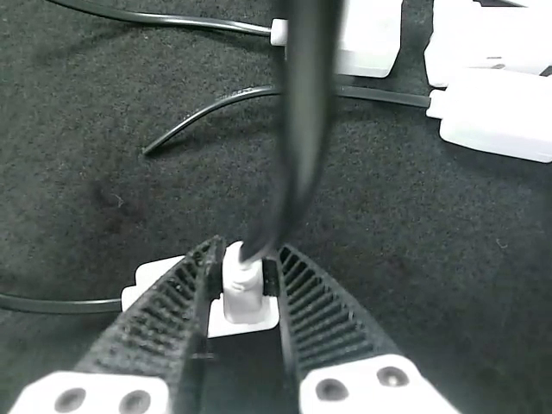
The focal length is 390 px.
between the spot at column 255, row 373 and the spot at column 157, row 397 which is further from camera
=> the spot at column 255, row 373
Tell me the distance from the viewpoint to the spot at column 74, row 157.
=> 6.8 in
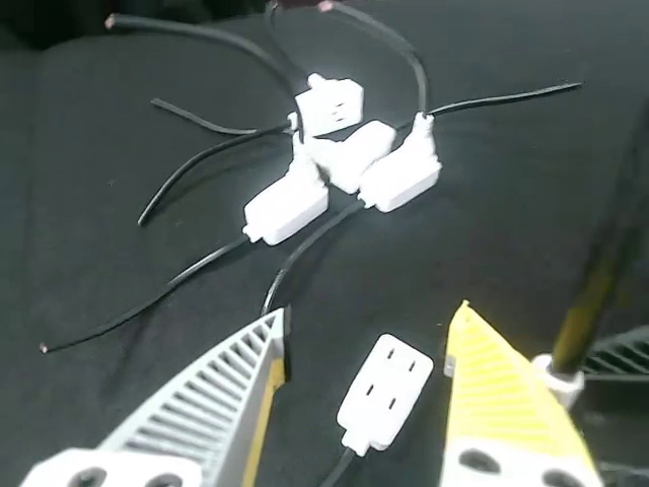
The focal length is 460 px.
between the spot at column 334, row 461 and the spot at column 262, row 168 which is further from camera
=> the spot at column 262, row 168
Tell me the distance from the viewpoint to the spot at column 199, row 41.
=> 15.2 in
